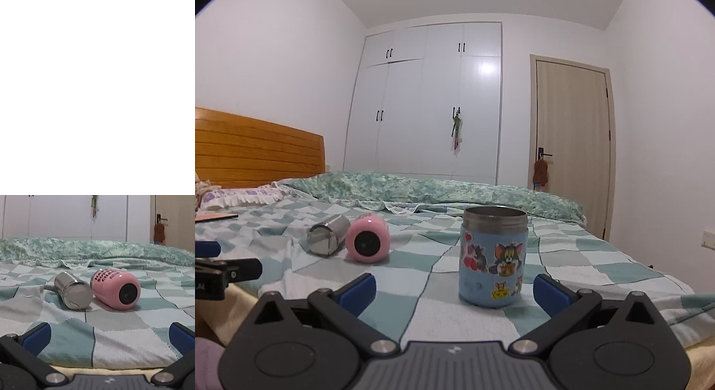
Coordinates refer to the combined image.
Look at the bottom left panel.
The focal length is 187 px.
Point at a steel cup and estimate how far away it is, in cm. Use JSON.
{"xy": [73, 294], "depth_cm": 36.2}
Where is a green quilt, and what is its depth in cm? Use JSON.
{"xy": [74, 250], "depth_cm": 117.6}
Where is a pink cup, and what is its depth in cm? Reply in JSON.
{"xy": [116, 290], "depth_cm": 36.2}
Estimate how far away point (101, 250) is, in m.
1.145
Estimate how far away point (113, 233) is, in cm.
225.8
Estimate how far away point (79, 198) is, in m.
2.182
